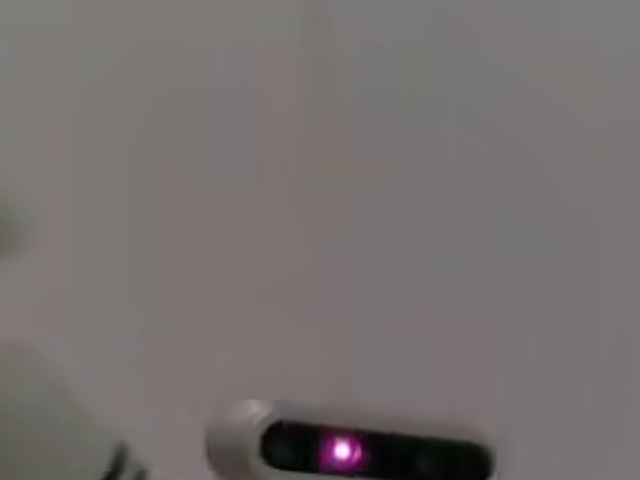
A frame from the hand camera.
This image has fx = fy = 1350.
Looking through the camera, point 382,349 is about 79 cm away.
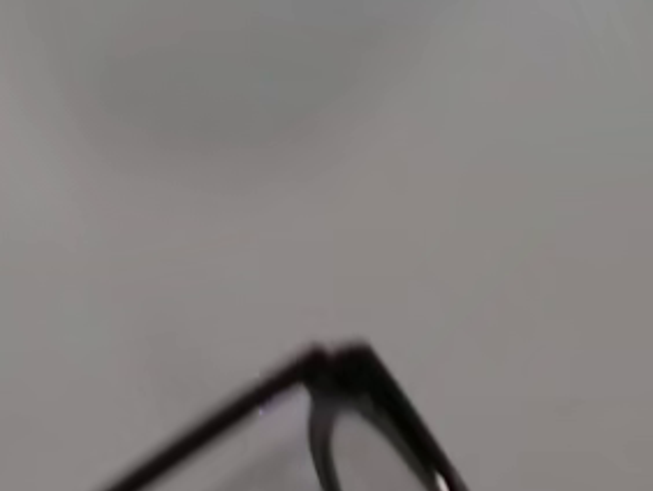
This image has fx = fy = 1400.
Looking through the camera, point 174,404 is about 23 cm away.
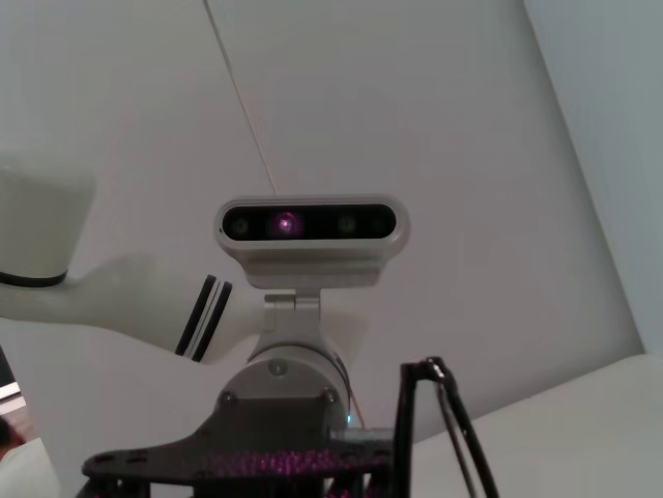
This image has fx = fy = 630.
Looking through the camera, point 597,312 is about 78 cm away.
